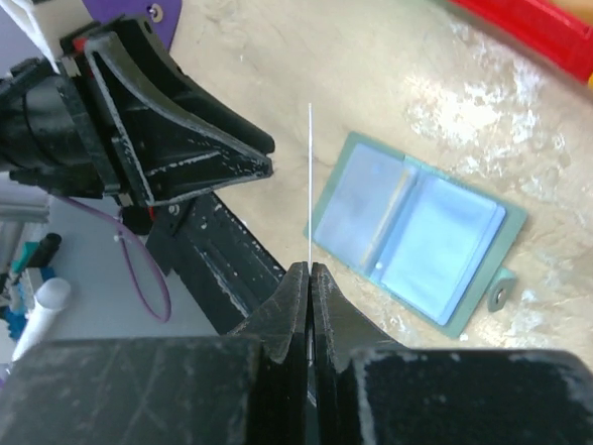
At what distance from the camera does the spot at pixel (211,320) appear? A rough figure will do.
=> 17 in
What's the depth of the spot at pixel (537,193) in this frame? A rough figure will do.
=> 10 in
Which of the spot at pixel (213,110) or the spot at pixel (64,95) is the shorter distance from the camera?
=> the spot at pixel (64,95)
Looking at this photo, would you say the spot at pixel (71,308) is nearer to the camera than the spot at pixel (277,70)? True or false?
=> false
Estimate the camera's range to the spot at pixel (534,86). A rough figure will do.
=> 10 in
Give me the direct distance from the spot at pixel (211,320) to the spot at pixel (537,193). A rough figure will do.
=> 13 in
